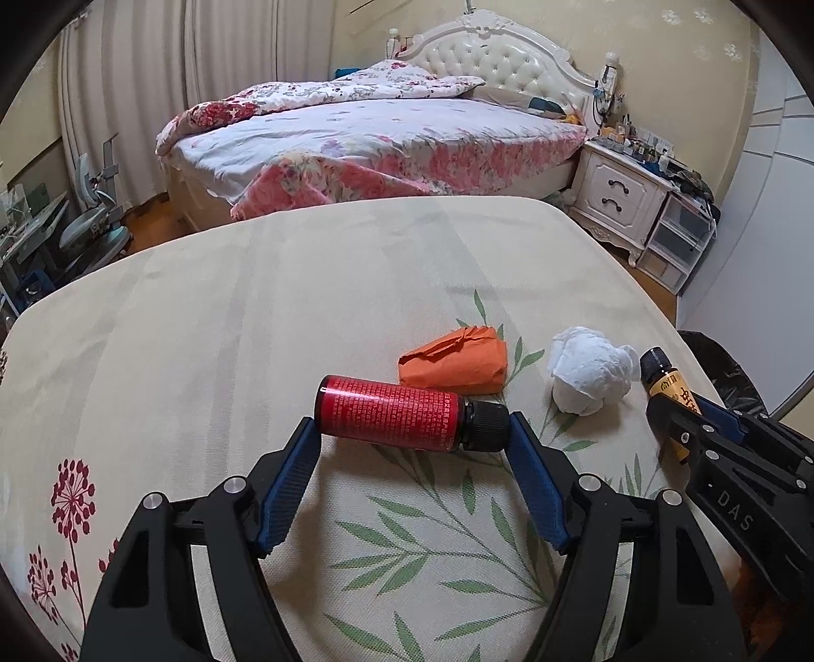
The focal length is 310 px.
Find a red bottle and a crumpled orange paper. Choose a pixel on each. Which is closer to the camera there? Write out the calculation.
Red bottle: pixel (392, 415), depth ~ 10.6 cm
Crumpled orange paper: pixel (458, 364), depth ~ 14.2 cm
Compare the depths: 10.6 < 14.2
Closer to the camera: red bottle
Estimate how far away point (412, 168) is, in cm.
57.2
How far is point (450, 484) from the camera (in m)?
0.118
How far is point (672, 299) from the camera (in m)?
1.292
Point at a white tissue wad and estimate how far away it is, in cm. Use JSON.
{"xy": [593, 369], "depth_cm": 12.0}
